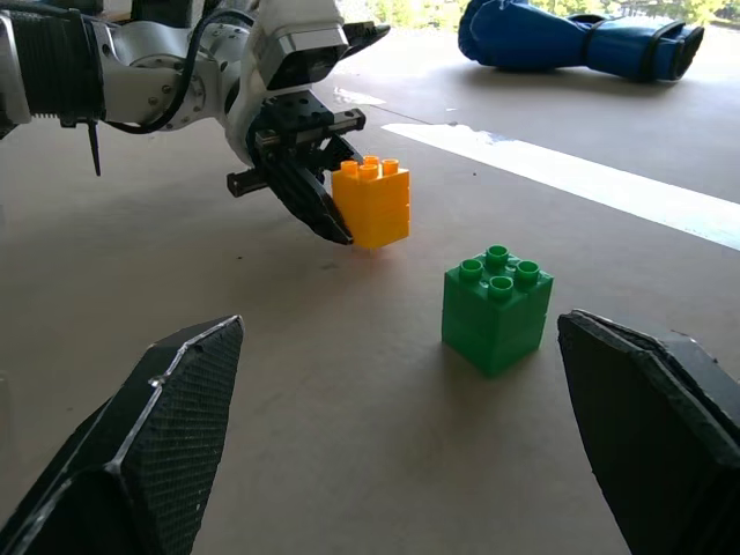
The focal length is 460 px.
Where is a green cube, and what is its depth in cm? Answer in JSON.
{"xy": [497, 291], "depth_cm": 17.0}
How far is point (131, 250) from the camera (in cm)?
28.5
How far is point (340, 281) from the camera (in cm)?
24.5
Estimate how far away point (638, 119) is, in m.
0.409
